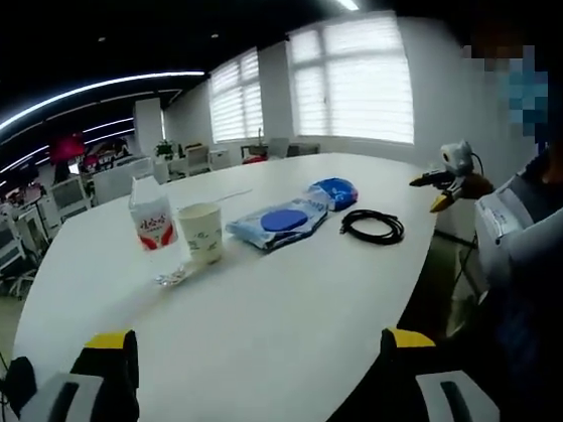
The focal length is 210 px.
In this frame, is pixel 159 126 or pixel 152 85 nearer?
pixel 152 85

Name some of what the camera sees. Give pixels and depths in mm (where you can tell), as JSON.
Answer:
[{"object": "wipes pack", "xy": [279, 222], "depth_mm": 419}, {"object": "small crumpled wrapper", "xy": [172, 276], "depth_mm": 262}, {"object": "blue snack bag", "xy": [334, 192], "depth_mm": 534}, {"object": "white oval table", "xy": [279, 321], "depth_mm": 207}, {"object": "paper cup", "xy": [200, 233], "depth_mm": 290}, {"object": "coiled black cable", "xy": [372, 228]}]

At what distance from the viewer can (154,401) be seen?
0.102 meters

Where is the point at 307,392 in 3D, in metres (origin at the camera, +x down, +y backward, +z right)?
(0.146, -0.127, 0.025)

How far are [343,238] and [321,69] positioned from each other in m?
2.866

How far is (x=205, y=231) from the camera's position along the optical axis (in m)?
0.292

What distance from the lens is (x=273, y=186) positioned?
756 mm

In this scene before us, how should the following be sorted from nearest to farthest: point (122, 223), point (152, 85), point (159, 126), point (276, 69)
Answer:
1. point (122, 223)
2. point (276, 69)
3. point (152, 85)
4. point (159, 126)

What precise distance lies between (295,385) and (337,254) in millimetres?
224

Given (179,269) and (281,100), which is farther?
(281,100)

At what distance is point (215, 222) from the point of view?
30.1 centimetres

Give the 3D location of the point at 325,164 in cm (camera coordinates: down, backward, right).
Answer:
(-27.4, -122.4, 26.1)

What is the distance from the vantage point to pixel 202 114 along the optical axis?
4727mm

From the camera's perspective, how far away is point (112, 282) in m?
0.254

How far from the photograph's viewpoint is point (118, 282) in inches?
10.10

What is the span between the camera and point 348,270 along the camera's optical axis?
0.288 m

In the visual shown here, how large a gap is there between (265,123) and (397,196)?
3142mm

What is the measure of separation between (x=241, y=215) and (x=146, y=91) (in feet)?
19.389
